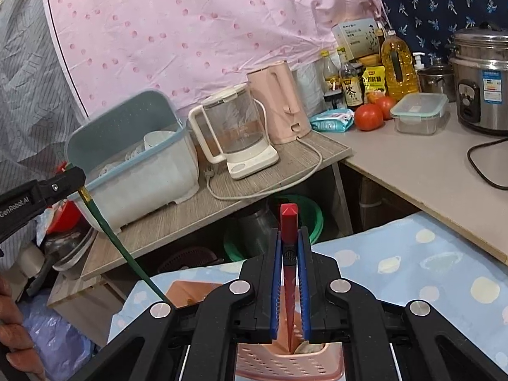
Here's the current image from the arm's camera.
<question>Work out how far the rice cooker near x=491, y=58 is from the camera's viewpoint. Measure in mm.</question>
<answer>Roughly 407 mm from the viewpoint.</answer>
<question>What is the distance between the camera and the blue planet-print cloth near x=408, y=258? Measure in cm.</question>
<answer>37.1 cm.</answer>
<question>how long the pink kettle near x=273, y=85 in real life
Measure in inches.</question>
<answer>About 9.4 in.</answer>
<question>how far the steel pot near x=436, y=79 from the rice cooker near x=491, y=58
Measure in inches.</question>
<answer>Around 13.2 in.</answer>
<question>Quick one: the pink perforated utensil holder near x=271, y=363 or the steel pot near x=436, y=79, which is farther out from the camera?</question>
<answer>Probably the steel pot.</answer>
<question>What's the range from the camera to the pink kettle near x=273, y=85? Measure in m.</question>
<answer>0.706 m.</answer>
